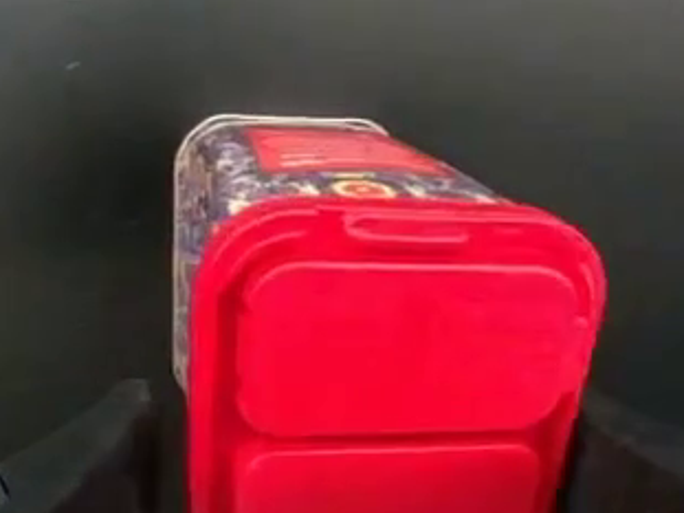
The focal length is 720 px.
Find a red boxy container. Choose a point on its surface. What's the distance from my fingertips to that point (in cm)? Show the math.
Where the fingertips would meet: pixel (347, 418), depth ≈ 11.0 cm
Red boxy container: pixel (390, 296), depth ≈ 7.9 cm
Ahead = object depth − fingertip depth = 7.9 − 11.0 = -3.1 cm
Right of the fingertips ≈ 0.2 cm
Down from the fingertips ≈ -1.9 cm
Total distance = √(ahead² + right² + down²) = √((-3.1)² + 0.2² + (-1.9)²) = 3.6 cm
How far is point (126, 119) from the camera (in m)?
0.145
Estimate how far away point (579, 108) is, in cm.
15.9
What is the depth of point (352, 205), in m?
0.079
